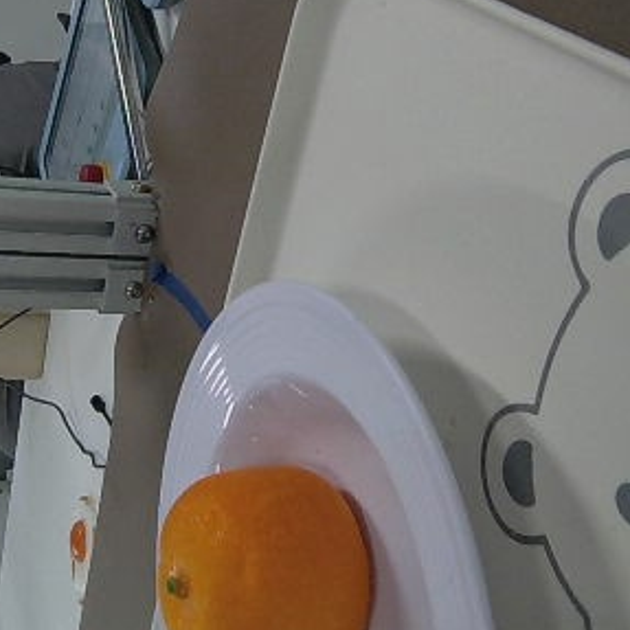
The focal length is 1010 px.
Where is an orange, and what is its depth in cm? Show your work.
Pixel: (262, 547)
Edges: (158, 595), (369, 572)
Size in pixels = sqrt((369 - 158)**2 + (595 - 572)**2) = 212 px
Real size ~ 6.6 cm
Distance = focal length * real size / size in pixels = 1010 * 6.6 / 212 = 31.4 cm
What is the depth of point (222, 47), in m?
0.459
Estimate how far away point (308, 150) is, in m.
0.377
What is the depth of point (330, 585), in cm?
30.1
